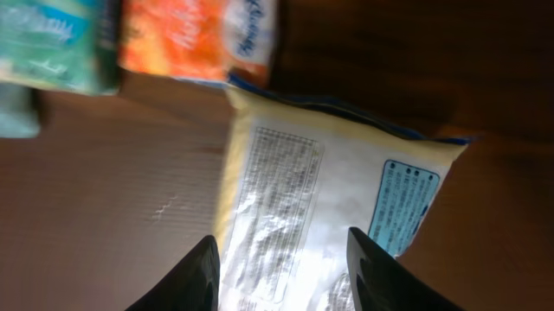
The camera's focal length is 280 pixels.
Prompt: Tell me how much farther the gripper must advance to line up with the mint-green flushable wipes pack at [58, 33]. Measure in centimetres. Leave out the unit.
Response: 7.3

Prompt: Please tell me how far I should go up or down in the gripper's own frame to center on the bag at [325, 175]. Measure in centimetres.
Response: 0.5 up

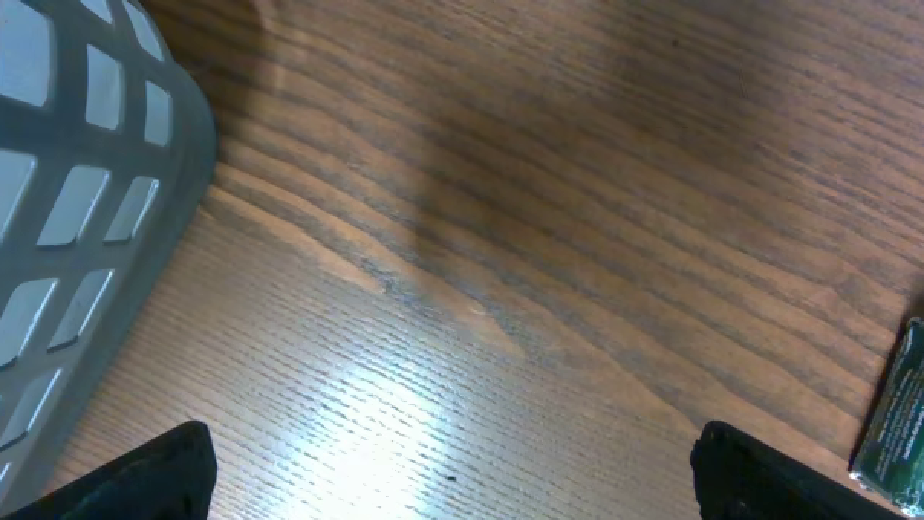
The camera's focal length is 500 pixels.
Prompt: Tell me how much farther the gripper must advance to line up with the dark green ointment box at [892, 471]. Measure in centimetres. Leave out the unit.
Response: 5.3

Prompt: Please tell me how far I should go up or down in the gripper's own frame to center on the dark green ointment box. Measure in centimetres.
Response: 6.4 down

